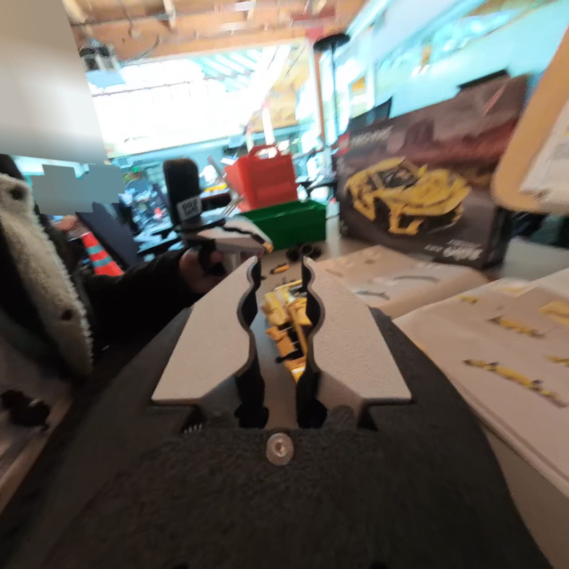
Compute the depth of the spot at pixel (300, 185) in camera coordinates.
158 centimetres

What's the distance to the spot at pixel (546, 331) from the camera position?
25 centimetres

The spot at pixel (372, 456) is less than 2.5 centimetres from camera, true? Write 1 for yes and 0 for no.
0

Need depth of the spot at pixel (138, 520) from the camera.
4 centimetres

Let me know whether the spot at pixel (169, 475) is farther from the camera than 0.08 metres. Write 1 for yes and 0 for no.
0

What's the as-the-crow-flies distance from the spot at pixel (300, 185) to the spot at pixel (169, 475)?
169 centimetres

